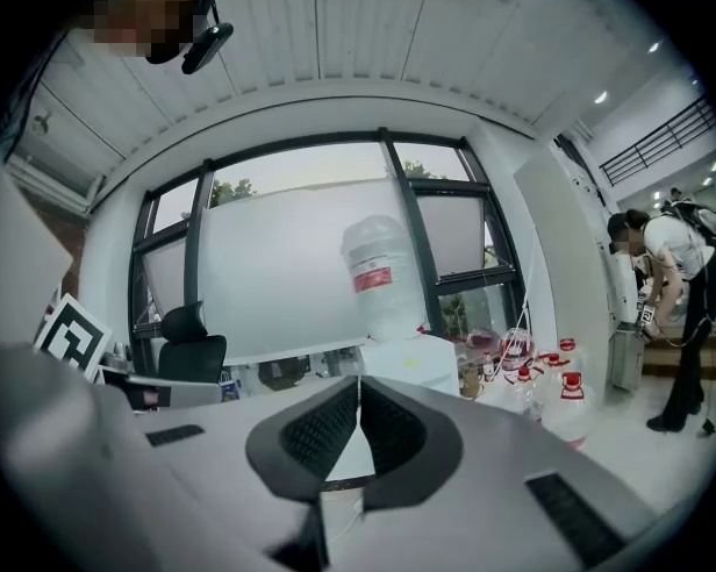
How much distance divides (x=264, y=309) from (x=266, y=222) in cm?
63.2

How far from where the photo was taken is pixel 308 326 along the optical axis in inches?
43.46

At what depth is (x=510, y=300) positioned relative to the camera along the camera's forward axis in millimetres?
1270

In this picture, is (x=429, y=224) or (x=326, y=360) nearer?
(x=326, y=360)

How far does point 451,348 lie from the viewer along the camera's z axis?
0.510 m

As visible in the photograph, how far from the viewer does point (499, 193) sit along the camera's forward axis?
4.033 ft

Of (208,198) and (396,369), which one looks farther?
(208,198)

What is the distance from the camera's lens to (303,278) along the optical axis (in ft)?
3.724

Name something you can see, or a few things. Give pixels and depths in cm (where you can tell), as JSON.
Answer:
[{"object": "bottle", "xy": [379, 274], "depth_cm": 56.9}, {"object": "person", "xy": [668, 267]}, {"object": "dispenser", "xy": [416, 360], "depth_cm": 49.4}]

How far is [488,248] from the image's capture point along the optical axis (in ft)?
4.482

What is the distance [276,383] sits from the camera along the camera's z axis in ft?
3.489

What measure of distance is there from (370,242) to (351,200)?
82.3cm

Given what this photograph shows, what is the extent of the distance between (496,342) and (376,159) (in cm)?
193.0

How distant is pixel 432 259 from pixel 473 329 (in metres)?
0.784

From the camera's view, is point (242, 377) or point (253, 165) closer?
point (242, 377)

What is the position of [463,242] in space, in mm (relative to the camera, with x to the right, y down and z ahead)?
(889, -371, 1337)

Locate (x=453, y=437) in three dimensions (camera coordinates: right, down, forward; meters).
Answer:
(0.029, 0.045, 0.038)

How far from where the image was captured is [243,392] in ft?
3.415
